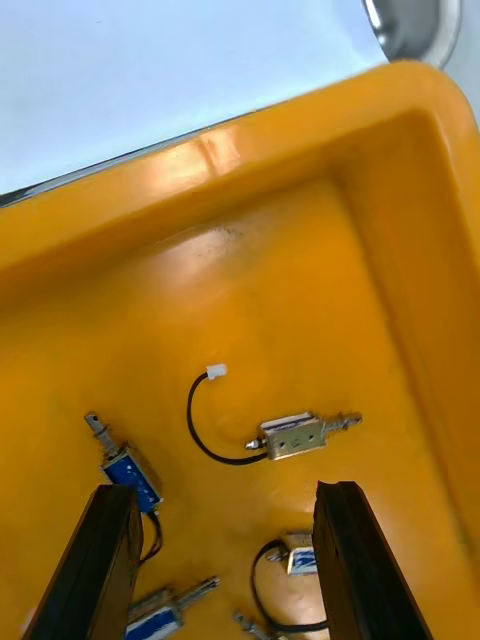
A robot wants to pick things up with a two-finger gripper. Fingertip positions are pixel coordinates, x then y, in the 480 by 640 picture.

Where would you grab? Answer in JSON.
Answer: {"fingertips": [[297, 394], [307, 461]]}

